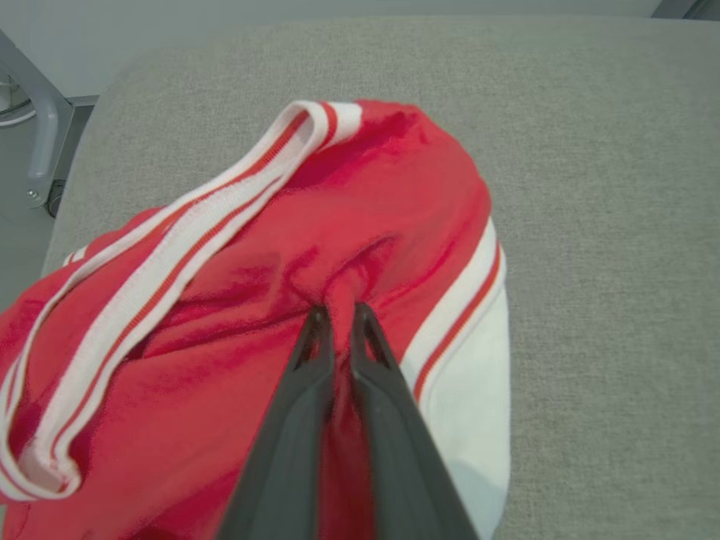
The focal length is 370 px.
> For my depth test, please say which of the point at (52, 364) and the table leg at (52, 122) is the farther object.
the table leg at (52, 122)
